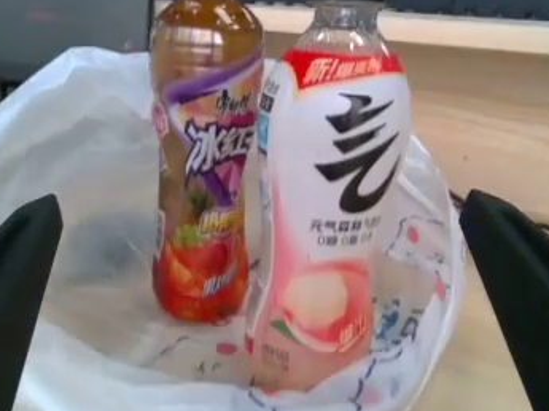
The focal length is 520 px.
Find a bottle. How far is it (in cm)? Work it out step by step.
Position in the image: (333, 120)
Edges: (262, 168), (395, 175)
Apparent size = sqrt((395 - 262)**2 + (175 - 168)**2) = 133 px
Actual size ~ 5.8 cm
Depth = focal length * actual size / apparent size = 520 * 5.8 / 133 = 22.7 cm
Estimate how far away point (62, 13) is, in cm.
51.3
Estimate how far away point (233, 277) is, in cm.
34.1
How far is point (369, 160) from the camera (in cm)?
21.7
